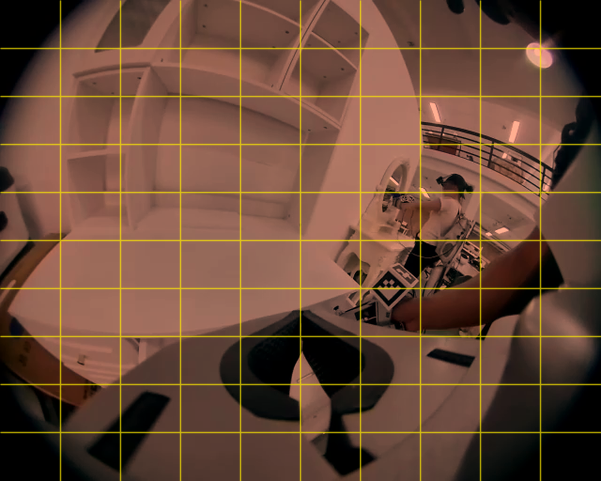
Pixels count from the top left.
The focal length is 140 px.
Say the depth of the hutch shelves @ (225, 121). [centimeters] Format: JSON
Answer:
{"estimate_cm": 46.4}
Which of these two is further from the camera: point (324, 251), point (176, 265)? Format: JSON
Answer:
{"estimate": "point (324, 251)"}
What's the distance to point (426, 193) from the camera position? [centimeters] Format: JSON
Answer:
{"estimate_cm": 371.6}
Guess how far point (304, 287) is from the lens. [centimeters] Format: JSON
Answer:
{"estimate_cm": 37.1}
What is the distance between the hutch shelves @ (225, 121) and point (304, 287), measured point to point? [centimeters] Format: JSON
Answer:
{"estimate_cm": 73.1}
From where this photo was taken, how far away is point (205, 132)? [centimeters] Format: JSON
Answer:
{"estimate_cm": 44.9}
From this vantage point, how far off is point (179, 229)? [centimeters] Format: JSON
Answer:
{"estimate_cm": 40.3}
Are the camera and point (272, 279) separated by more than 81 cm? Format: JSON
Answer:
{"estimate": false}
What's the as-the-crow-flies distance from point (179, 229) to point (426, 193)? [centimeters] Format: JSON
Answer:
{"estimate_cm": 597.1}
